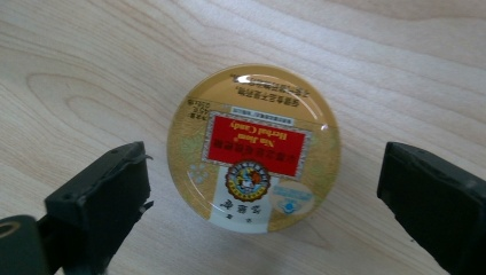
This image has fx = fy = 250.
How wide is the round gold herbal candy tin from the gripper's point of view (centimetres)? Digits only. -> 6.8
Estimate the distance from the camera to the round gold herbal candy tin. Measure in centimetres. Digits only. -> 9.9
